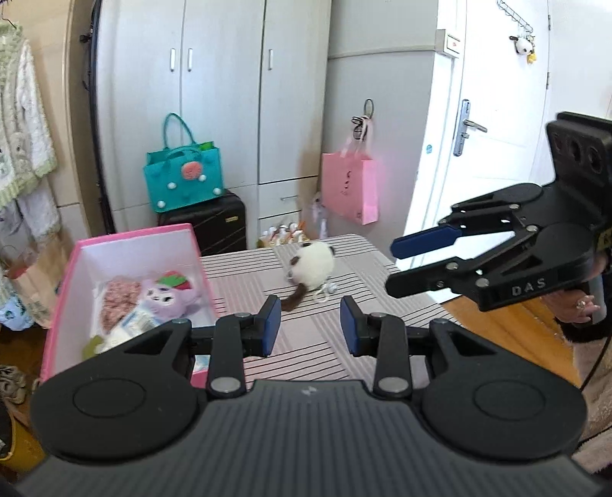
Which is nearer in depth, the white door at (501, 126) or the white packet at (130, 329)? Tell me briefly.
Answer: The white packet, it seems.
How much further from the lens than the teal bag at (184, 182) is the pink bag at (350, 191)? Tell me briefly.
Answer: About 197 millimeters further away.
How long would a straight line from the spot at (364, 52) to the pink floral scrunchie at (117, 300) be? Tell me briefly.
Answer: Straight line: 1239 millimeters.
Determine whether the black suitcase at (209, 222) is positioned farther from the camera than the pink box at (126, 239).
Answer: yes
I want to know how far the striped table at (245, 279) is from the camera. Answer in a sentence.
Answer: It's roughly 507 millimeters from the lens.
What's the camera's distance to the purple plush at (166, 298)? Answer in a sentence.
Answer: I'd estimate 364 millimeters.
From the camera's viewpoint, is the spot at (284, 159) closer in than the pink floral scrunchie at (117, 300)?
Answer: no
